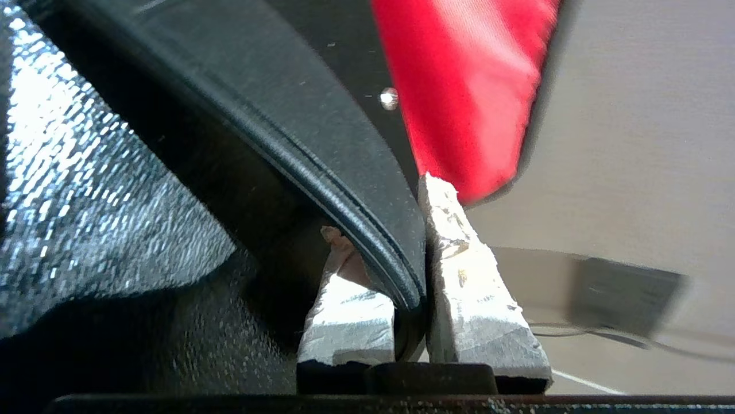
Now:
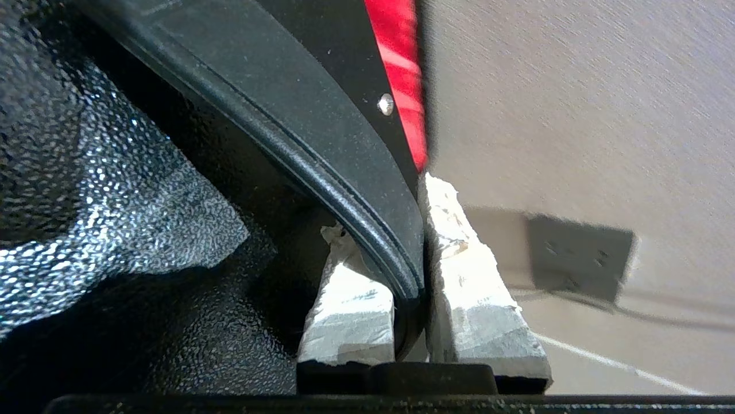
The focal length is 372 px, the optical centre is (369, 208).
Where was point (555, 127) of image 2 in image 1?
[626, 180]
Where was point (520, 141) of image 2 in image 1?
[589, 191]
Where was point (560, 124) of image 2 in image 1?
[631, 177]
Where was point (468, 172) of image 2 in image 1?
[527, 217]
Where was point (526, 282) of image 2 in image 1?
[560, 320]
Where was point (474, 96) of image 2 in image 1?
[553, 150]
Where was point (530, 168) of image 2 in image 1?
[593, 215]
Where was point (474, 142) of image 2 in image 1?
[541, 190]
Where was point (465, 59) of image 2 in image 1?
[552, 118]
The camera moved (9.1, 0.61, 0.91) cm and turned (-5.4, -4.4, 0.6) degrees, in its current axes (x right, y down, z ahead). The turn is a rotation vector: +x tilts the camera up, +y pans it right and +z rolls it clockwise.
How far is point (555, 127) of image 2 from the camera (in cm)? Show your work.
Same point in image 1: (626, 180)
Lens distortion: small
Without the rotation = (626, 180) rotated by (5.4, 4.4, -0.6) degrees = (674, 139)
Shift in x = 674 − 555 = 119 px
Pixels from centre = 674 − 369 = 305 px
Depth = (focal length × move right − pixels from centre × move ahead) ÷ shift = (372 × 9.1 − 305 × 0.91) ÷ 119 = (3385.2 − 277.55) ÷ 119 = 3107.65 ÷ 119 = 26.1 cm
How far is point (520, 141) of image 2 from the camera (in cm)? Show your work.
Same point in image 1: (589, 191)
Lens distortion: small
Without the rotation = (589, 191) rotated by (5.4, 4.4, -0.6) degrees = (631, 151)
Shift in x = 631 − 520 = 111 px
Pixels from centre = 631 − 369 = 262 px
Depth = (focal length × move right − pixels from centre × move ahead) ÷ shift = (372 × 9.1 − 262 × 0.91) ÷ 111 = (3385.2 − 238.42) ÷ 111 = 3146.78 ÷ 111 = 28.3 cm
